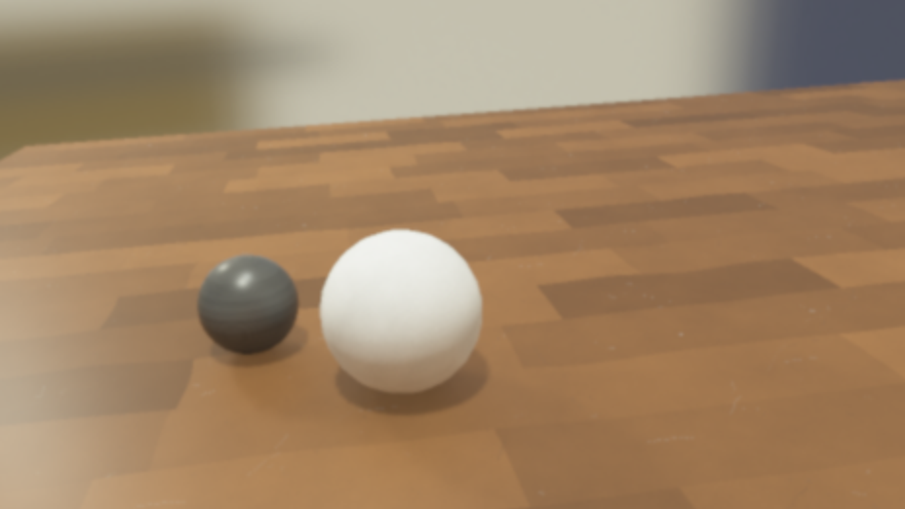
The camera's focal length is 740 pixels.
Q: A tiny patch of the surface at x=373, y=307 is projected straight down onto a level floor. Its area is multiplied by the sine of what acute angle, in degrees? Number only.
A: 27
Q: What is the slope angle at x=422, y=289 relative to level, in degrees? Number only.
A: 53
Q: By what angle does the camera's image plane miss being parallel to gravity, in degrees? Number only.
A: 20
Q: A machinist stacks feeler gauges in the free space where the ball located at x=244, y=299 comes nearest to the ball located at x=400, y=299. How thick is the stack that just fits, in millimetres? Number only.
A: 22
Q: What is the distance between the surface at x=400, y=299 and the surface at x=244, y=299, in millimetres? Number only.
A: 73
